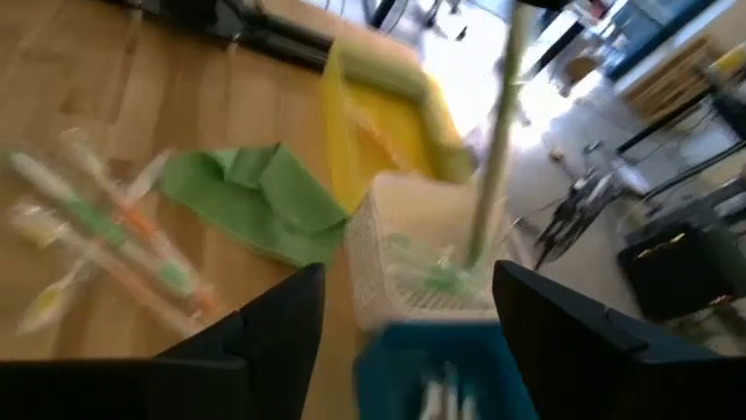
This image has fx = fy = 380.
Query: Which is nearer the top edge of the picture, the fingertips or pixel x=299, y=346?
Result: the fingertips
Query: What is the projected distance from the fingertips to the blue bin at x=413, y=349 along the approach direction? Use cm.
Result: 21.6 cm
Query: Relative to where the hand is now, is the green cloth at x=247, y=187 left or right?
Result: left
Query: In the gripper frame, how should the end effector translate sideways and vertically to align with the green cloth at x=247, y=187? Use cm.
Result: left 14.8 cm; down 5.9 cm
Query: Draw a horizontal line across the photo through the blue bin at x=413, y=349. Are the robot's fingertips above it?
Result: yes
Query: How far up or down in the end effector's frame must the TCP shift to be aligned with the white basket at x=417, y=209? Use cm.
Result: down 9.9 cm
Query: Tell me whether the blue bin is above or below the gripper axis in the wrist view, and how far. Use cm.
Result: down 21.4 cm
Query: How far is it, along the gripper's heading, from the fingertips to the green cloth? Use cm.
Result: 27.5 cm
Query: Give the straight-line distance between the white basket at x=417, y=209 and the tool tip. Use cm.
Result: 33.3 cm
